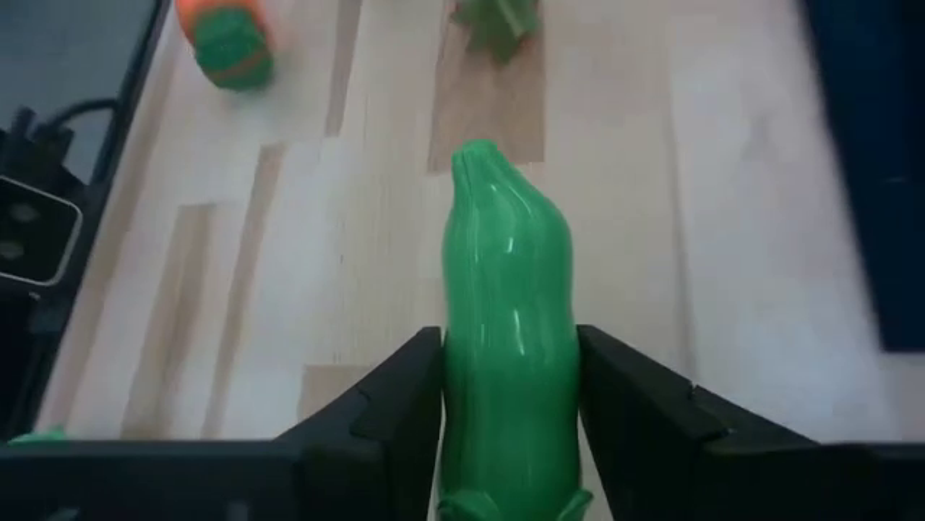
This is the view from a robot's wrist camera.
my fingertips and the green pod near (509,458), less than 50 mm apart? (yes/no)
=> Yes.
